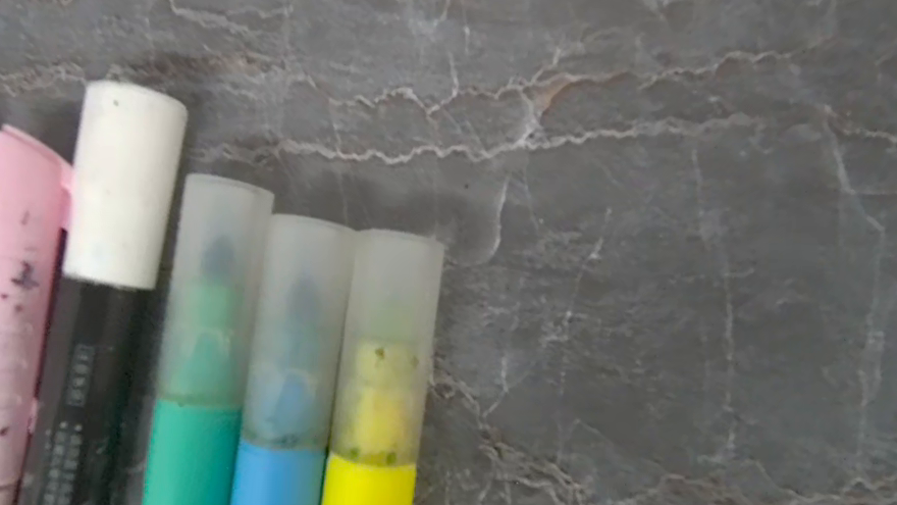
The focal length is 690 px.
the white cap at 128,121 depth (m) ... 0.114
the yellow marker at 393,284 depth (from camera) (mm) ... 115
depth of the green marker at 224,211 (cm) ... 11.5
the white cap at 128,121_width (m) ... 0.016
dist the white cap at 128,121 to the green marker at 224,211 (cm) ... 2.1
